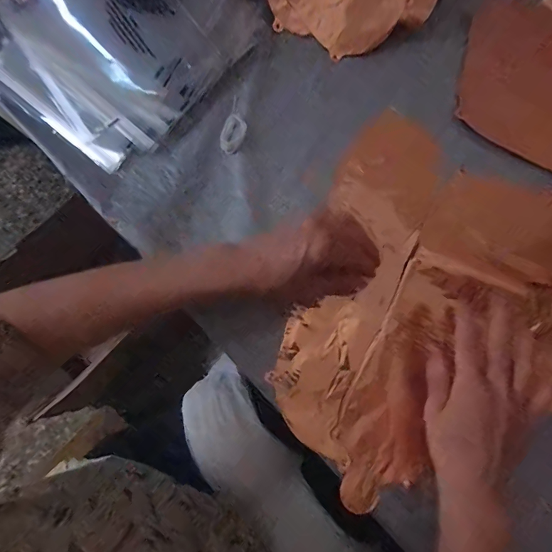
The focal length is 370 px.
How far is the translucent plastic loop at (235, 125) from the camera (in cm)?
44.9
